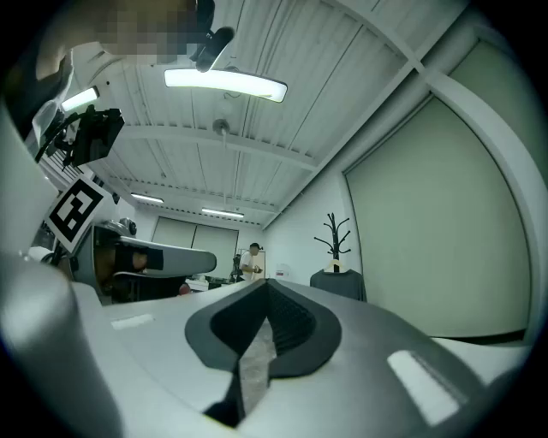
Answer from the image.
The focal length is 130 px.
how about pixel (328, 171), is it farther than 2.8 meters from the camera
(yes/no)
No

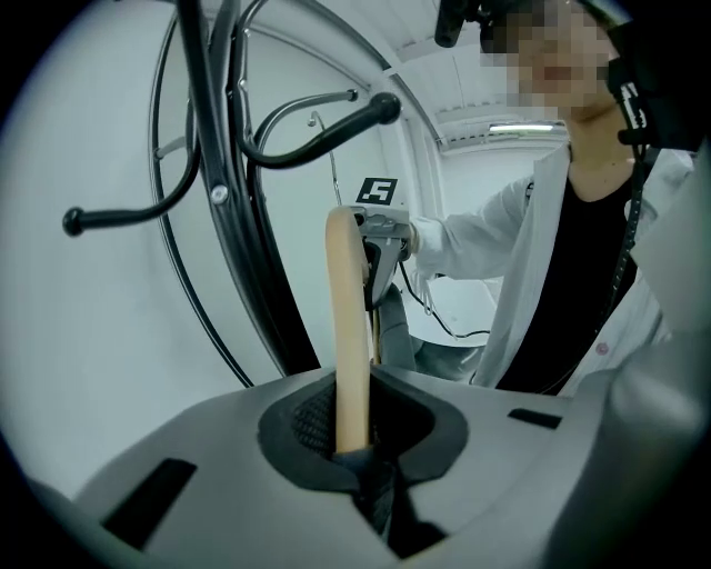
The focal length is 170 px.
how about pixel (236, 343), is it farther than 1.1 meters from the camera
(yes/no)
No

